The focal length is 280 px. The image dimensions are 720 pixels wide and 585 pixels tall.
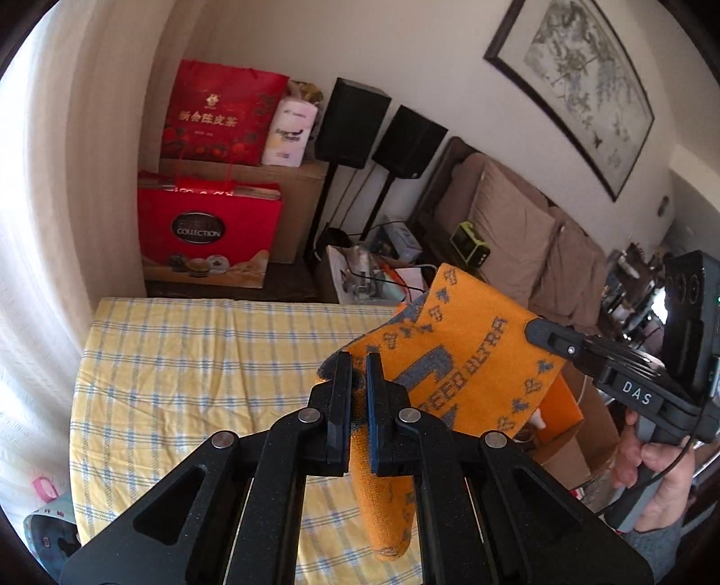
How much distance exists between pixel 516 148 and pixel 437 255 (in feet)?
2.40

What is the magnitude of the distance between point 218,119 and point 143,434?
0.53 m

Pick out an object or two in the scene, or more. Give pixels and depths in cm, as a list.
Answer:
- sofa [517, 224]: 97.3 cm
- yellow checked tablecloth [189, 368]: 26.8 cm

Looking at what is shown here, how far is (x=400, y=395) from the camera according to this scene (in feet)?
0.30

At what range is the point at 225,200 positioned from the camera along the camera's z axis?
1.516 feet

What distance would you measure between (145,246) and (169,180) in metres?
0.15

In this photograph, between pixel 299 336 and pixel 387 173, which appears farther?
pixel 387 173

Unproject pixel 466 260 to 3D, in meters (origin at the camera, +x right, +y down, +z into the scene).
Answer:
(0.334, -0.092, 0.808)

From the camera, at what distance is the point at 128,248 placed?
0.34 m

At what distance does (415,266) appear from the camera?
94.7 centimetres

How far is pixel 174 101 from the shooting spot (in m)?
0.35

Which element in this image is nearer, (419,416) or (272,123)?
(419,416)

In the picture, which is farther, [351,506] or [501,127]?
[501,127]

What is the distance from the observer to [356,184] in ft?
3.25

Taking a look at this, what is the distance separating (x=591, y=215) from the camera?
4.799 feet

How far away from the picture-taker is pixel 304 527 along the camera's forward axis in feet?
0.63

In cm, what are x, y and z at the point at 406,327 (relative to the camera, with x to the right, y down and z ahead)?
(3.5, 2.6, 19.8)

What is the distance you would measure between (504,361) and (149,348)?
36.3 cm
